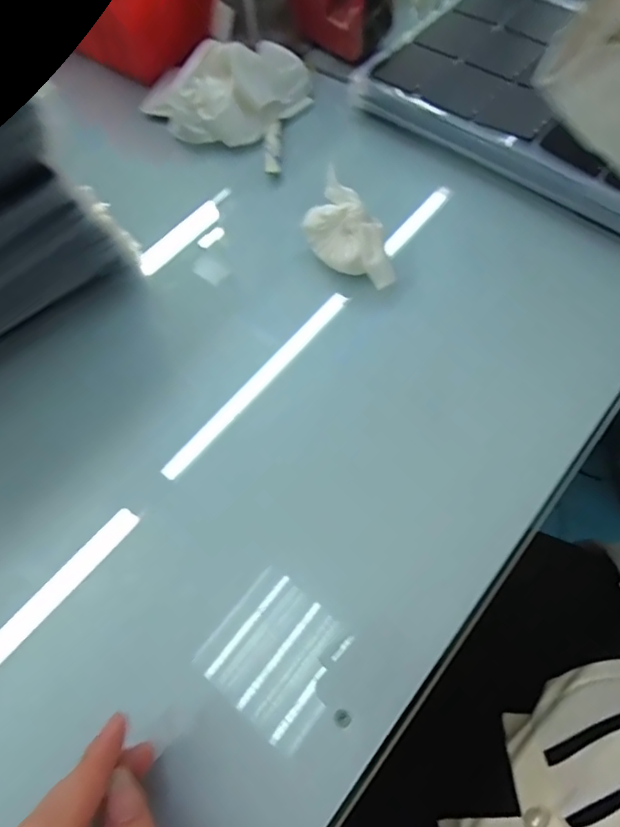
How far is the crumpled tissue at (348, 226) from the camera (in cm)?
36.9
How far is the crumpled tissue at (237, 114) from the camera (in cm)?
45.8
